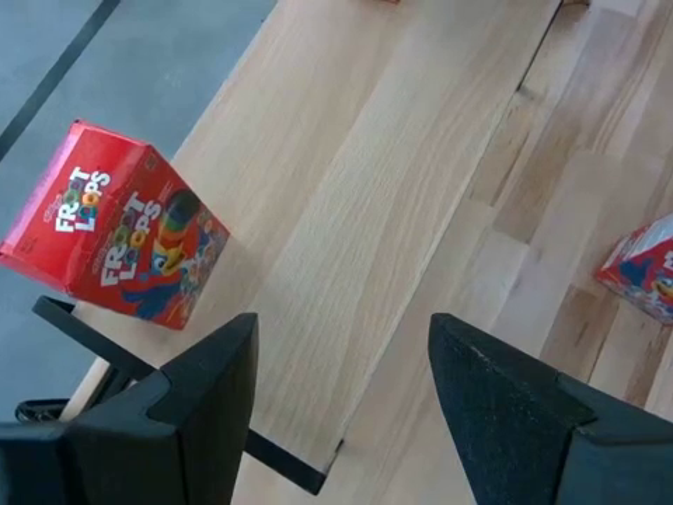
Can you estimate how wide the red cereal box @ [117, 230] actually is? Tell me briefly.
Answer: 73 mm, roughly.
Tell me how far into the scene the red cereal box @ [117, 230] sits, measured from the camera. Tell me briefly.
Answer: 197 mm from the camera.
